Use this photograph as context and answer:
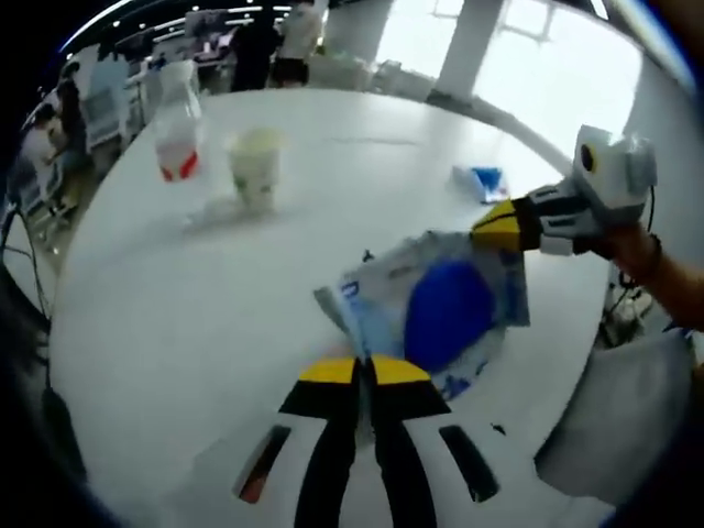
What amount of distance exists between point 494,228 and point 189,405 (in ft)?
0.929

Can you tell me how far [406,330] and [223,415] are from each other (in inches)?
5.62

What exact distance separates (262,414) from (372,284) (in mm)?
119

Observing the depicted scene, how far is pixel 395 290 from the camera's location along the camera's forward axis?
152 mm

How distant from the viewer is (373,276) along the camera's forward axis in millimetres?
150

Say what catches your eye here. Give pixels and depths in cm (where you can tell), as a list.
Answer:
- small blue packet (481, 182): 39.8 cm
- red label (186, 167): 15.7 cm
- white round table (198, 320): 15.2 cm
- clear plastic bag (451, 312)
- paper cup (255, 165): 19.3 cm

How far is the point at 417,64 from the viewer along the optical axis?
98.87 inches

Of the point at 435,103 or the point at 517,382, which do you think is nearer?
the point at 517,382

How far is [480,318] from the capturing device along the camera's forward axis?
177mm

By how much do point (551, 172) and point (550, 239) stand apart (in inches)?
59.44

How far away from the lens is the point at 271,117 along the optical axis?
0.463 meters

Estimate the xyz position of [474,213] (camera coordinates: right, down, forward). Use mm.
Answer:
(188, -73, 349)

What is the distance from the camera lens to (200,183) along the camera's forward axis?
0.182 m

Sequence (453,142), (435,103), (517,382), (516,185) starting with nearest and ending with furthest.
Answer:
(517,382) → (516,185) → (453,142) → (435,103)

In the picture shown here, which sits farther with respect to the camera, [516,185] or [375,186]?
[516,185]

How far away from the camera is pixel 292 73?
1.912 m

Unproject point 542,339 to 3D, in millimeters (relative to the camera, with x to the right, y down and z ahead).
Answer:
(225, 100, 210)

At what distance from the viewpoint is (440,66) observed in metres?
2.216
